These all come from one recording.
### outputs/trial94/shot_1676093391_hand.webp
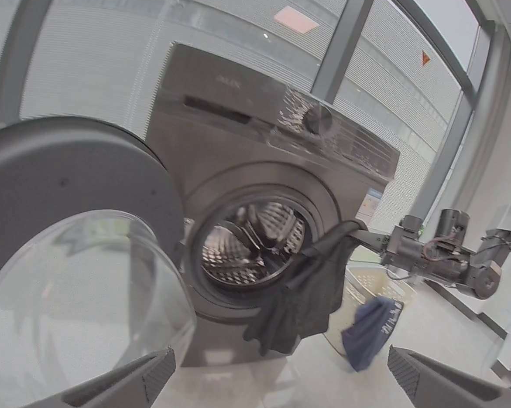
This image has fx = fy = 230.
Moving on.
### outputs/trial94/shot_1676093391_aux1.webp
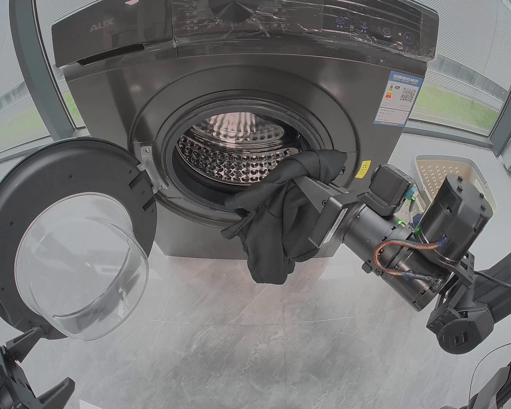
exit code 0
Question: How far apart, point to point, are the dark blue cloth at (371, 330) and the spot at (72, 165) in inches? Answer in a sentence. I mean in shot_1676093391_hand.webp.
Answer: The dark blue cloth at (371, 330) and the spot at (72, 165) are 37.3 in apart.

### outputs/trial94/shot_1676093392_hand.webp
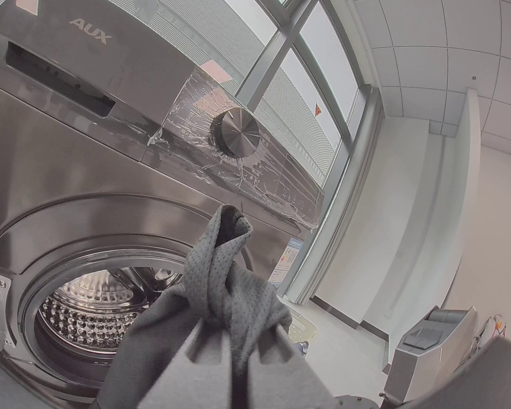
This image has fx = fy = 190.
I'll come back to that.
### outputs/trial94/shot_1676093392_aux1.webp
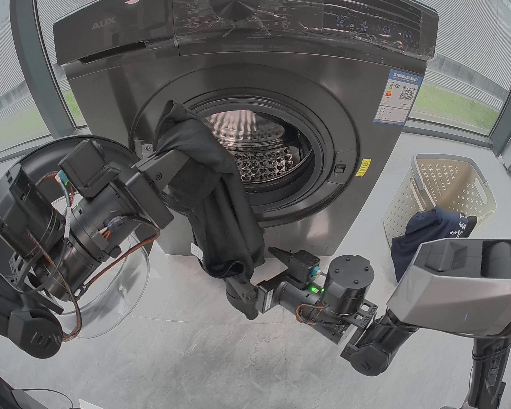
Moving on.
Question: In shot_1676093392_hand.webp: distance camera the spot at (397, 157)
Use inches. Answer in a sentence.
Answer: Measured from the camera, the spot at (397, 157) is 87.5 in away.

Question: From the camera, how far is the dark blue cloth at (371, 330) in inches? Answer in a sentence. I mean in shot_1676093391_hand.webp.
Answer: In camera coordinates, the dark blue cloth at (371, 330) has a depth of 27.6 in.

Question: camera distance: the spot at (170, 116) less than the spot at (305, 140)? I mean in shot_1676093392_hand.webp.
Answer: yes

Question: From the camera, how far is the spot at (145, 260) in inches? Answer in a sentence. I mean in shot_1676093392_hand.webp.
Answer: The camera is separated from the spot at (145, 260) by 7.7 in.

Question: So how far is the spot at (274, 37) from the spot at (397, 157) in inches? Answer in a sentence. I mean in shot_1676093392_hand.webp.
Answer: The vector from the spot at (274, 37) to the spot at (397, 157) has a length of 87.5 in.

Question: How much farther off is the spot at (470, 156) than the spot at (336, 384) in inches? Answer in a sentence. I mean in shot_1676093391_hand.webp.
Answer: The difference in camera distance, the spot at (470, 156) minus the spot at (336, 384), is 32.5 in.

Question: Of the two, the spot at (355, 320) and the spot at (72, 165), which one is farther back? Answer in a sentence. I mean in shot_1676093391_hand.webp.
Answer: Of the pair the spot at (355, 320) and the spot at (72, 165), the one farther out is the spot at (355, 320).

